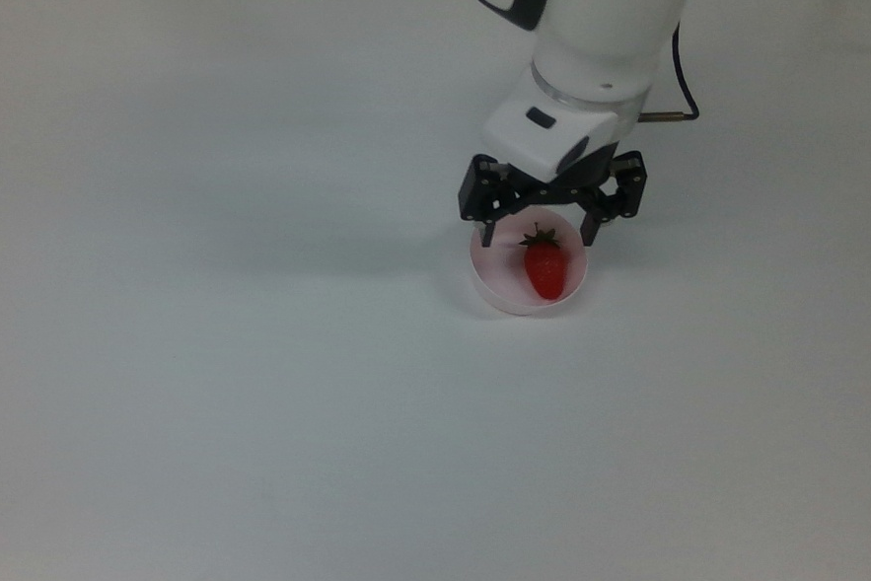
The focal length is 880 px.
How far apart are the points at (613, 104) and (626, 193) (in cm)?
15.5
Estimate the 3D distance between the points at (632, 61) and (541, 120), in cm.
7.3
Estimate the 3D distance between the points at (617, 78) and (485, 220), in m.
0.205
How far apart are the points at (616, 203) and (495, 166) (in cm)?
12.3
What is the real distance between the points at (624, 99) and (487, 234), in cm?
20.9
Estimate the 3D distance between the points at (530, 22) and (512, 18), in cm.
1.3
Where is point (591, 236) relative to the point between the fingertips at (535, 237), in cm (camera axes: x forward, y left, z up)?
-1.9, -4.6, 0.0
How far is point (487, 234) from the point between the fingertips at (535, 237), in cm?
5.4
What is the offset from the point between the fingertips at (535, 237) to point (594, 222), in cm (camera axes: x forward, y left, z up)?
-3.6, -4.3, 1.1
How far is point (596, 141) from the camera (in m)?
0.633
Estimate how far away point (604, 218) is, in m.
0.774
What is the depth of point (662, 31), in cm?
56.5
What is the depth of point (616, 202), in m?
0.772
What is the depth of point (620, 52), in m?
0.572
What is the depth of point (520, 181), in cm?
73.4
